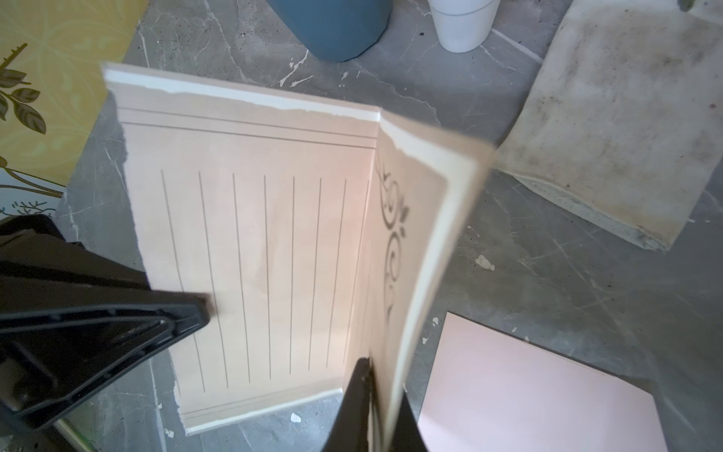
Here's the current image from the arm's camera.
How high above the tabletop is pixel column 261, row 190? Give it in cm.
12.3

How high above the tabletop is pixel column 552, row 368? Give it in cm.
0.0

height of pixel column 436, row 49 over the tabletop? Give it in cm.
0.0

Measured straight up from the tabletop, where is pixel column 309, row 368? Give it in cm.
5.4

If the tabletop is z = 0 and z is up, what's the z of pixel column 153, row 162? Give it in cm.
15.4

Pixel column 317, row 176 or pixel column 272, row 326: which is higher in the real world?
pixel column 317, row 176

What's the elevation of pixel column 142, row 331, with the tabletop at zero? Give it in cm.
14.2

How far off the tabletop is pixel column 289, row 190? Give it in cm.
11.4

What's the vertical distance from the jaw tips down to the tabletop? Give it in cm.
12.4

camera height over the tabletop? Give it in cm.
22.4

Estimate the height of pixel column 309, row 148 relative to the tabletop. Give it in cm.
11.8

